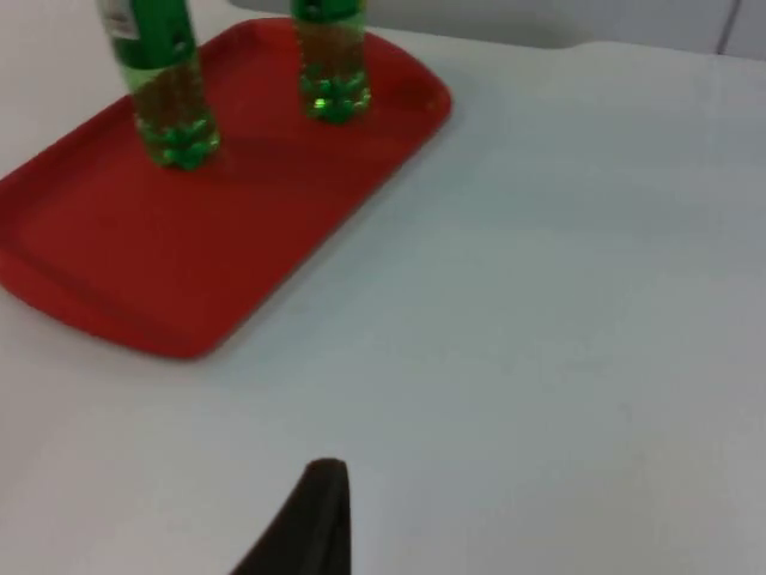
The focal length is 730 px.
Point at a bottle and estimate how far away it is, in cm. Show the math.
Position in the image: (150, 32)
Edges: (129, 89), (198, 70)
Span in the image = sqrt((198 - 129)^2 + (89 - 70)^2) = 72 px
Physical span: about 5.3 cm
Depth = focal length * physical span / span in the image = 730 * 5.3 / 72 = 53.7 cm
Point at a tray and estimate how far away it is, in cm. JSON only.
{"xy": [152, 258], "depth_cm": 54.4}
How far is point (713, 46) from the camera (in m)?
0.689
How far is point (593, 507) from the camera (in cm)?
41.1
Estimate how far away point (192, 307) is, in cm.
51.2
